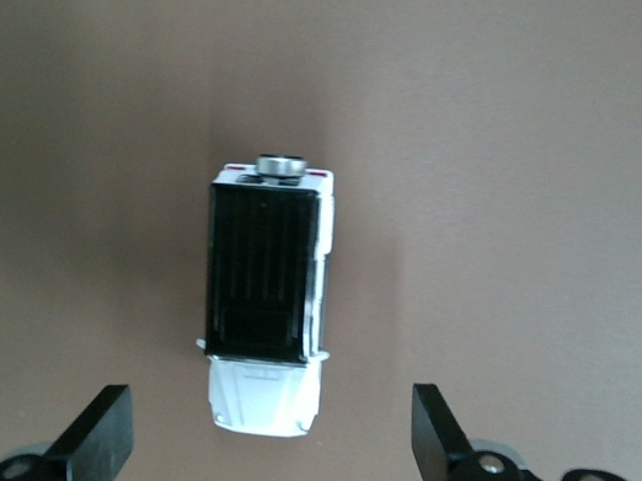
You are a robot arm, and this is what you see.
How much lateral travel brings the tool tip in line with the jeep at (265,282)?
Left by 3 millimetres
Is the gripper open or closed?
The gripper is open.
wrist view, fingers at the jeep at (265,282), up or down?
Up
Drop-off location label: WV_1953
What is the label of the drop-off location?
WV_1953
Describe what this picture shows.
A white toy off-road vehicle with a black roof sits on a plain brownish surface, seen from above between two black gripper fingers.
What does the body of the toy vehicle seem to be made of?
Painted metal or plastic
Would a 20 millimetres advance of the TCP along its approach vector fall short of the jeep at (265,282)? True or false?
False
